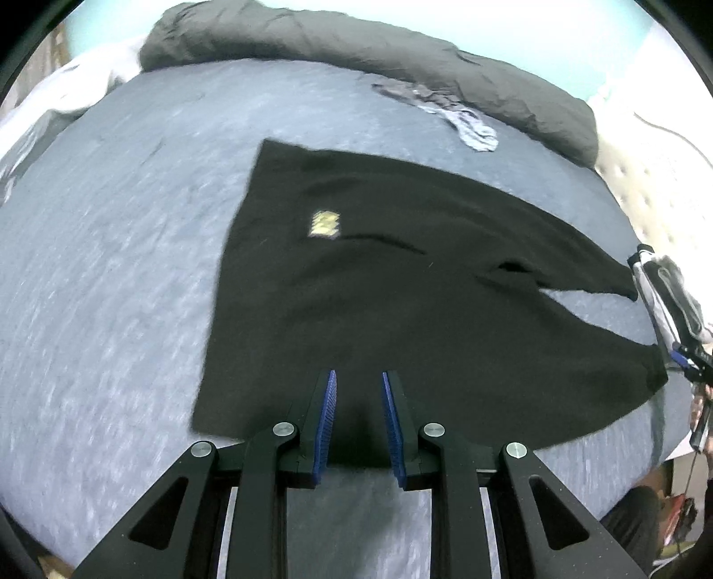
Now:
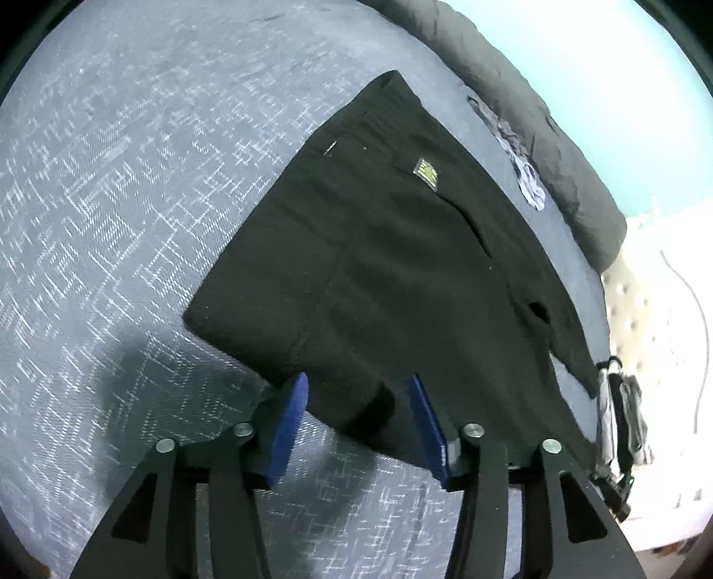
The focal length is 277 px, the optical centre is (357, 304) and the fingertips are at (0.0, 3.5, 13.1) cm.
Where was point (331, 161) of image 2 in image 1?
[239, 277]
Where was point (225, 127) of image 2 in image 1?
[162, 294]
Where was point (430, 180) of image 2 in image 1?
[330, 230]
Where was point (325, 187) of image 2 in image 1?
[241, 306]
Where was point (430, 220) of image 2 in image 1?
[343, 268]
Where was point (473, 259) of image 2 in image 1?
[407, 270]
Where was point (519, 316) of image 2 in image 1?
[490, 285]
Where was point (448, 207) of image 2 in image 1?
[358, 243]
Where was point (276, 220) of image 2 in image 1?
[223, 356]
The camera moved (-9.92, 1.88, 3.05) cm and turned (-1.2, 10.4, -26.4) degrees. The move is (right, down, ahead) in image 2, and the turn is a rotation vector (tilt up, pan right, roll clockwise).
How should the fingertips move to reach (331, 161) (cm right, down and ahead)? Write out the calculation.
Same point in image 1: (239, 277)
Lens distortion: significant, but it mostly cancels in the depth
Corrected for the turn = (239, 277) rotated by (1.2, -10.4, 26.4) degrees = (204, 202)
Parallax in x = 204 − 331 = -127 px
Pixels from centre = 204 − 357 = -153 px
Depth = (focal length × move right − pixels from centre × move ahead) ÷ parallax = (277 × (-9.92) − (-153) × 3.05) ÷ (-127) = (-2747.84 − (-466.65)) ÷ (-127) = -2281.19 ÷ (-127) = 18.0 cm
Right of the camera ≈ -1.9 cm
Down from the camera ≈ -10.3 cm
From the fingertips = (right, down, depth) − fingertips = (-1.9, -10.3, 18.0) − (0.0, 3.5, 13.1) = (-1.9, -13.8, 4.9) cm
Between the fingers? no
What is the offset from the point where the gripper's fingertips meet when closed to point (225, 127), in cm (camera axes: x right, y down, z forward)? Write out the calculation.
Same point in image 1: (162, 294)
Lens distortion: too large to triangulate
Depth ≈ 13.9 cm
Right of the camera ≈ -8.7 cm
Down from the camera ≈ -11.7 cm
From the fingertips = (right, down, depth) − fingertips = (-8.7, -11.7, 13.9) − (0.0, 3.5, 13.1) = (-8.7, -15.2, 0.8) cm
Between the fingers? no
